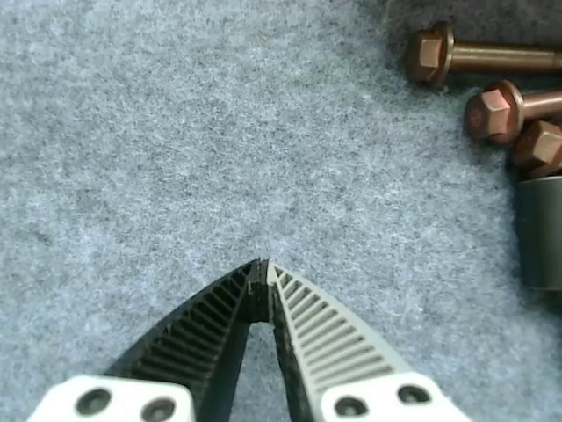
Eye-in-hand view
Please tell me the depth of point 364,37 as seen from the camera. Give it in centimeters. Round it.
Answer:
14 centimeters
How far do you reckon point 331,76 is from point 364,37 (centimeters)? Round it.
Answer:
2 centimeters
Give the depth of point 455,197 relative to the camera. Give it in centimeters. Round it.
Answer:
14 centimeters
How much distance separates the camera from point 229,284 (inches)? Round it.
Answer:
5 inches
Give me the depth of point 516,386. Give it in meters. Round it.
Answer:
0.14 meters
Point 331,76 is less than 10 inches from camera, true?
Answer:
Yes
